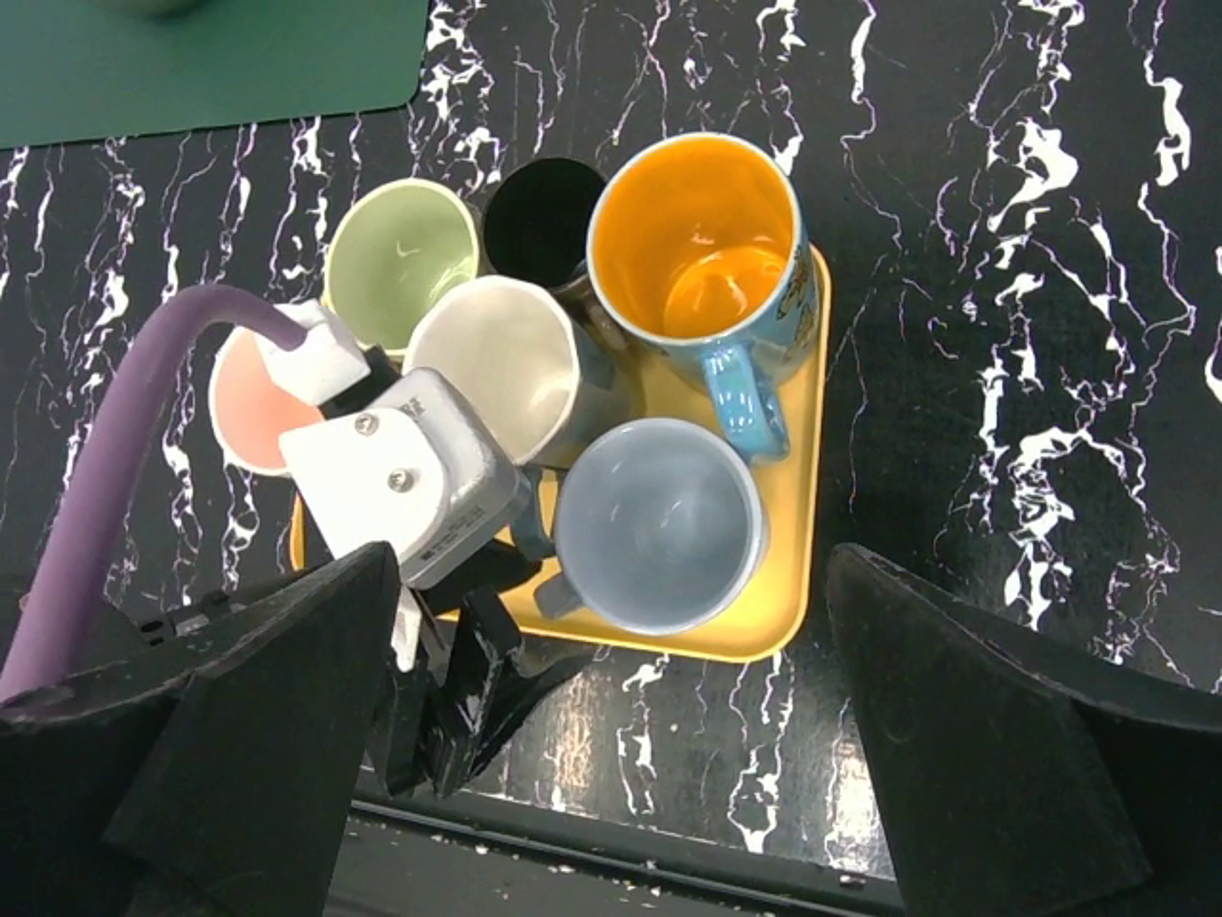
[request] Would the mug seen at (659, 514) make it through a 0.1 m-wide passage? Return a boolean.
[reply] True
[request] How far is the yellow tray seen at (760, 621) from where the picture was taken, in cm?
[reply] 37.2 cm
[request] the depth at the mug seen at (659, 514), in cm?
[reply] 36.6 cm
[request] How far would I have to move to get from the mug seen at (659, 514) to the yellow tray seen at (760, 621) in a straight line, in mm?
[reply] 74 mm
